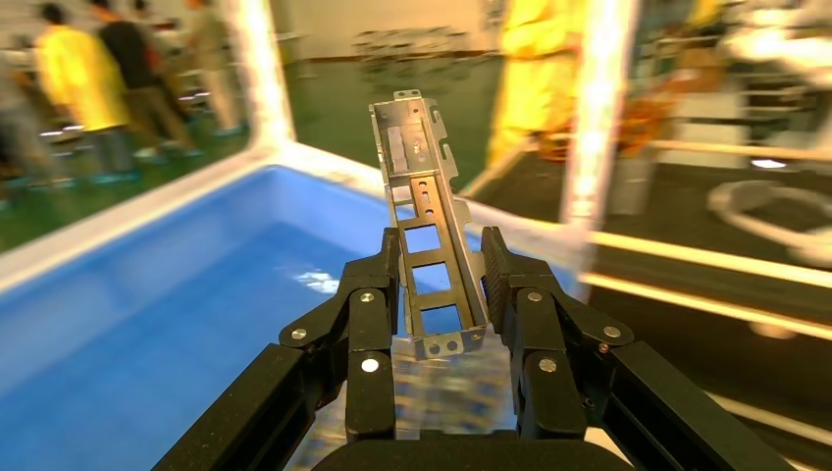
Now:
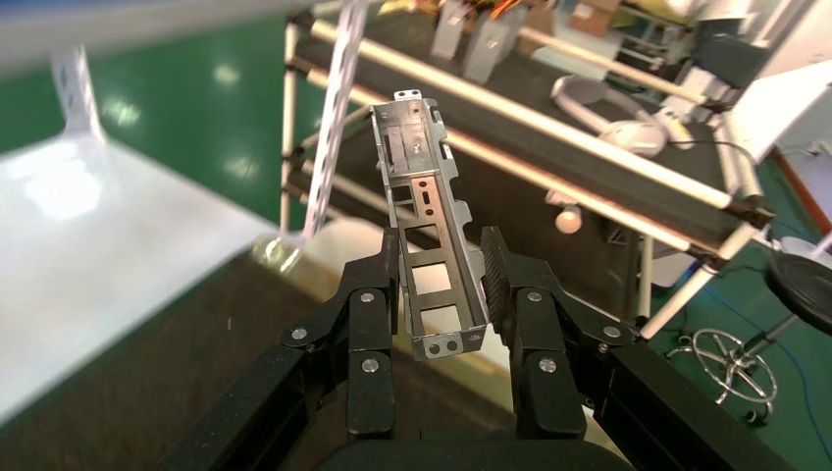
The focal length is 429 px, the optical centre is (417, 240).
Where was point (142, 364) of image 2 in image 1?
out of view
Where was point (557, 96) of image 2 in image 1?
[720, 211]
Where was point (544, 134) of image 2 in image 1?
[730, 269]
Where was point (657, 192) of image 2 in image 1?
out of view
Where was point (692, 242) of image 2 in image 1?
out of view
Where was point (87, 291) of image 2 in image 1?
out of view
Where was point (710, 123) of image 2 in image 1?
out of view
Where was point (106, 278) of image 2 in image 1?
out of view
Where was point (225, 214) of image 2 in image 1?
hidden
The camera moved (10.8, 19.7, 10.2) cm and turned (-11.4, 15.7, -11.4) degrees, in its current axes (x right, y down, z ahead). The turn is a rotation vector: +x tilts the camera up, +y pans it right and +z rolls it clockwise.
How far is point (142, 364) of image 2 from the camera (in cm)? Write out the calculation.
In image 1: out of view, so can't triangulate
Depth ~ 35.9 cm
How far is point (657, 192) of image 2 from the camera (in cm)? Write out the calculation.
In image 1: out of view, so can't triangulate
Depth ~ 87.7 cm
